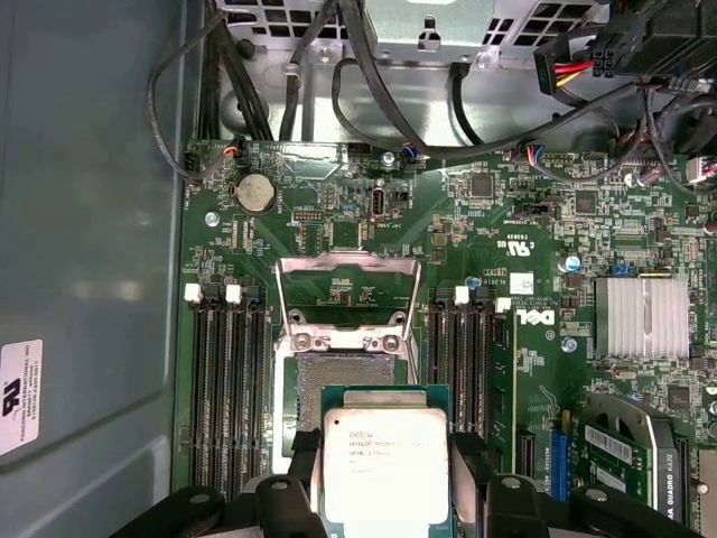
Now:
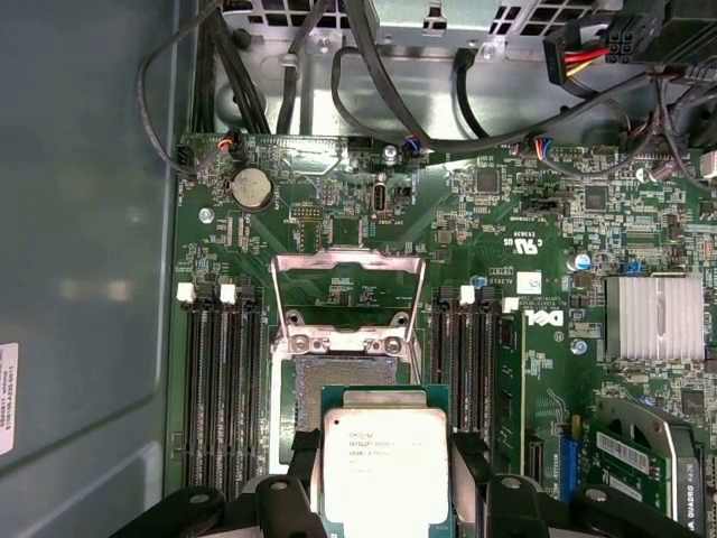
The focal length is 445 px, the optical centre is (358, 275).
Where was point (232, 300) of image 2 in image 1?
[237, 300]
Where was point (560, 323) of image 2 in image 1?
[551, 322]
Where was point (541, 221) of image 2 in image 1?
[533, 224]
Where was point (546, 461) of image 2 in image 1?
[537, 454]
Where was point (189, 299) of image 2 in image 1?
[196, 299]
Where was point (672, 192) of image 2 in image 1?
[659, 196]
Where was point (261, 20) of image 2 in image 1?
[264, 31]
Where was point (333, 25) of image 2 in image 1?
[333, 35]
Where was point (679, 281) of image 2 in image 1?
[665, 282]
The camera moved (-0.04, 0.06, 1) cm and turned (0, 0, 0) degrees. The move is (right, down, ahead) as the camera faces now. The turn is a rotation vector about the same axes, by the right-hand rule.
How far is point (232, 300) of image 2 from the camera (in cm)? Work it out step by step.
Same point in image 1: (237, 300)
Lens distortion: small
With the camera's turn undone = (237, 300) rotated by (0, 0, 0) degrees = (237, 300)
Disparity in x = 237 − 232 = 5 px, too small to triangulate
Estimated depth ≈ 21.7 cm
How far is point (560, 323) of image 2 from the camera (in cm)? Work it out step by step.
Same point in image 1: (551, 322)
Lens distortion: small
With the camera's turn undone = (551, 322) rotated by (0, 0, 0) degrees = (551, 322)
Disparity in x = 551 − 560 = -9 px, too small to triangulate
Estimated depth ≈ 23.0 cm
